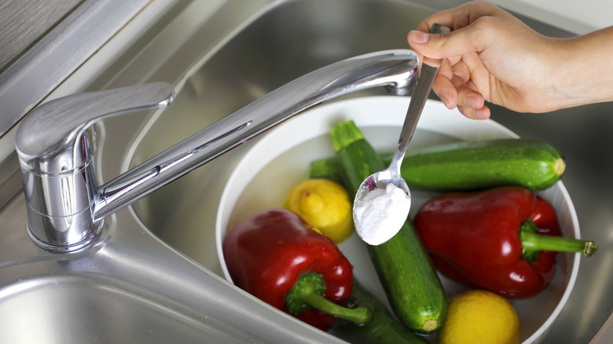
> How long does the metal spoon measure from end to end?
~15 centimeters
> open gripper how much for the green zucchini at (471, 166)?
~3 centimeters
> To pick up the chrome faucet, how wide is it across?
~6 centimeters
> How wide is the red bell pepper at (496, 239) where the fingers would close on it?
~8 centimeters
